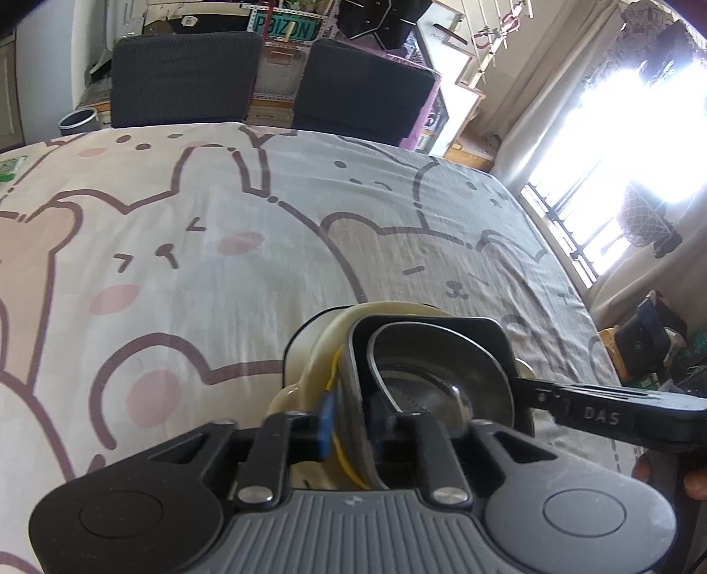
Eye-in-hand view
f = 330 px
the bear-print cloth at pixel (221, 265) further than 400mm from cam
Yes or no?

no

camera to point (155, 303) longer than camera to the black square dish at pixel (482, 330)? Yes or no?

yes

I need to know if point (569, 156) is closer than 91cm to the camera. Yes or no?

no

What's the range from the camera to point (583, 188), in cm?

It's roughly 202.4cm from the lens.

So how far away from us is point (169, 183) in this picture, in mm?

Roughly 333mm.

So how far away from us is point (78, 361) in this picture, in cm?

Its depth is about 20.1cm.

